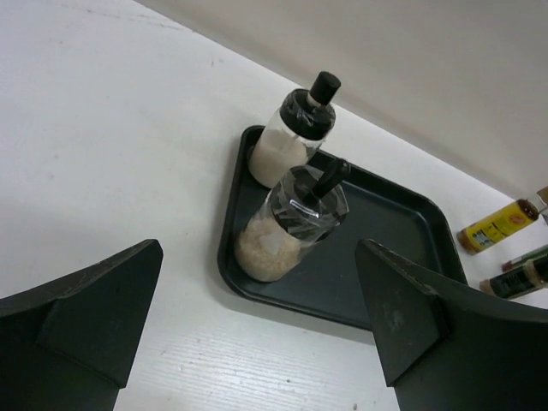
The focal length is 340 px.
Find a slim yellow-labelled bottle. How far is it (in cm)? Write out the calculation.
Pixel: (518, 214)
Opposite edges: (500, 209), (513, 233)
Apparent span = √((513 − 500)² + (233 − 209)²) = 27 px
Actual span ≈ 3.8 cm
Depth = focal length × actual span / apparent span = 340 × 3.8 / 27 = 47.9 cm
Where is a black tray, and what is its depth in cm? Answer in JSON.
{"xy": [390, 214], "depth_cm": 49.5}
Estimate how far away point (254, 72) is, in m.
0.549
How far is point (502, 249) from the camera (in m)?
0.589
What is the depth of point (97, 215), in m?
0.297
